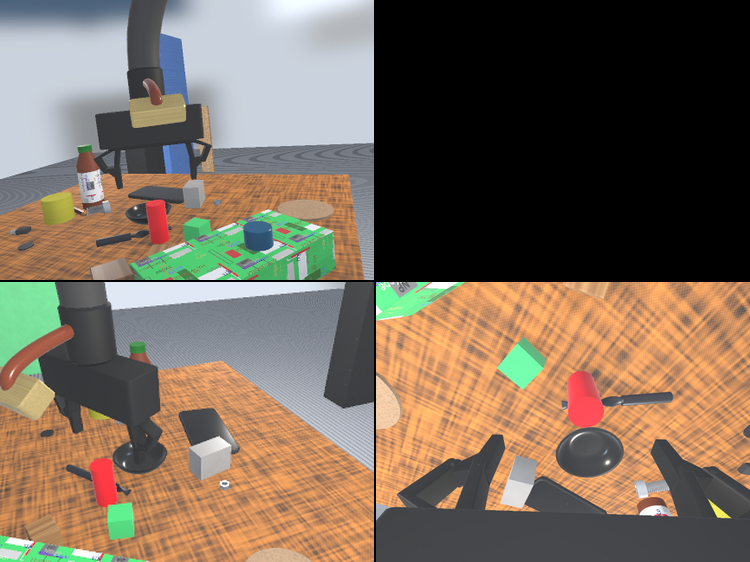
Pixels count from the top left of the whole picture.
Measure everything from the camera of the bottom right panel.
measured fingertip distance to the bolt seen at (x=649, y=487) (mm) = 201
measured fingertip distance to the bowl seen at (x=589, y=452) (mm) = 123
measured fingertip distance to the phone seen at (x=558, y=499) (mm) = 205
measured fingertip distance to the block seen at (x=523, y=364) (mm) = 84
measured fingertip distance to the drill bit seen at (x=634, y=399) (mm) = 100
